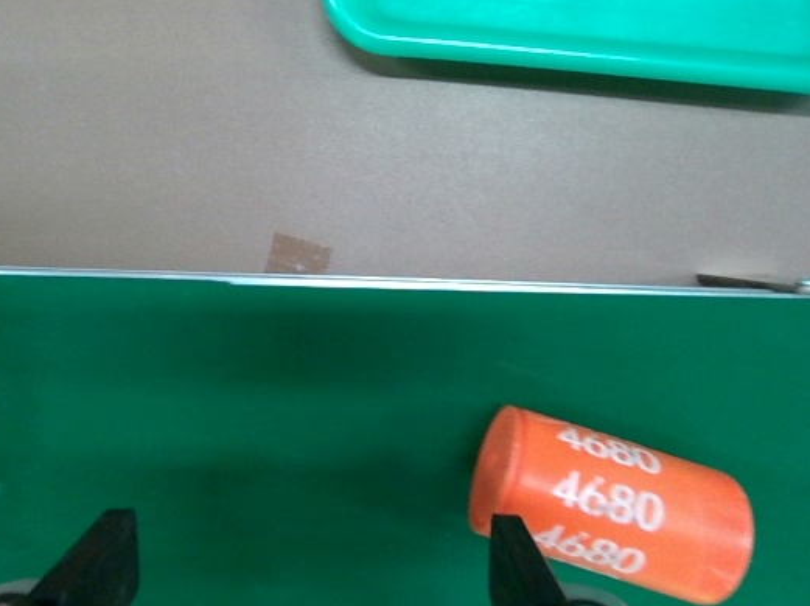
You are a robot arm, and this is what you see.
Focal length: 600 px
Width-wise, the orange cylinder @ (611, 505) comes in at 4.4 cm.
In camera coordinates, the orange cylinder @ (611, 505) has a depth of 18.7 cm.
